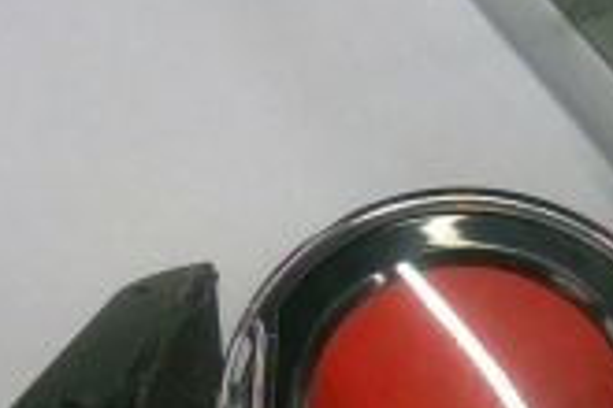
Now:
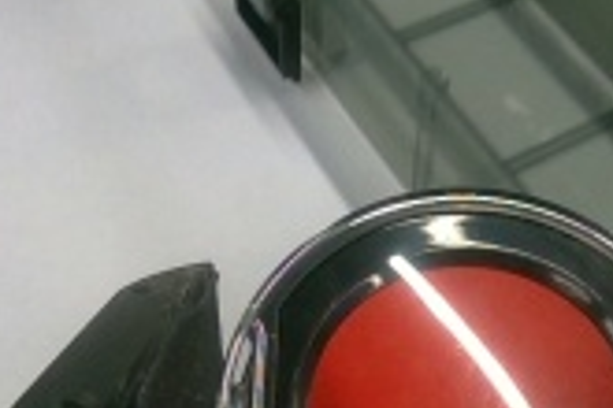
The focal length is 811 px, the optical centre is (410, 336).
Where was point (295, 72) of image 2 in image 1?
out of view
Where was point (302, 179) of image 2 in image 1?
out of view
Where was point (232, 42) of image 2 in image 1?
out of view
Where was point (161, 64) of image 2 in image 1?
out of view
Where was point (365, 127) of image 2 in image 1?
out of view
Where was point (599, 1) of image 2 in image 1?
out of view
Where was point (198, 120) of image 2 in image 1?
out of view
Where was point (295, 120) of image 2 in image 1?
out of view
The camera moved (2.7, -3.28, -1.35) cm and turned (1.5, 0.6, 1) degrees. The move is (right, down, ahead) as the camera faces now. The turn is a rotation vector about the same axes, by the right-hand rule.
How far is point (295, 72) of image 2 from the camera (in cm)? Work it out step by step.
In image 1: out of view, so can't triangulate
Estimated depth: about 19.2 cm
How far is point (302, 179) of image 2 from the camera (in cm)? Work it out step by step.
In image 1: out of view, so can't triangulate
Estimated depth: about 18.6 cm
